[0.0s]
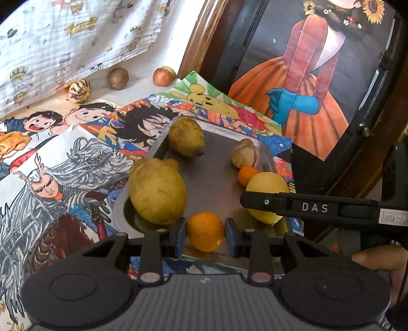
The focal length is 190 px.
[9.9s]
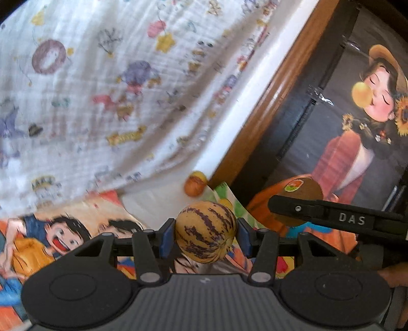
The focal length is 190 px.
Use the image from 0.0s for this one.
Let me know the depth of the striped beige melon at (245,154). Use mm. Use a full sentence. The striped beige melon at (245,154) sits 290mm from the camera.
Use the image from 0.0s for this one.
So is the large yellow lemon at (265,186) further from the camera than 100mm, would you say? Yes
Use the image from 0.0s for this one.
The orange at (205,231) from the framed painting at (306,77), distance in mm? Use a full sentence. In the real scene, the orange at (205,231) and the framed painting at (306,77) are separated by 845mm, point to point.
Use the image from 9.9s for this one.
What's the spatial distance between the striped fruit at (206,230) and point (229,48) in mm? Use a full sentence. The striped fruit at (206,230) and point (229,48) sit about 379mm from each other.
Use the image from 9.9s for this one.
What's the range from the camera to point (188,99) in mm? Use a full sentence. Relative to the camera, point (188,99) sits at a depth of 369mm.
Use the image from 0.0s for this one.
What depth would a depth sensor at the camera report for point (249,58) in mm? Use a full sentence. In camera coordinates, point (249,58) has a depth of 702mm.
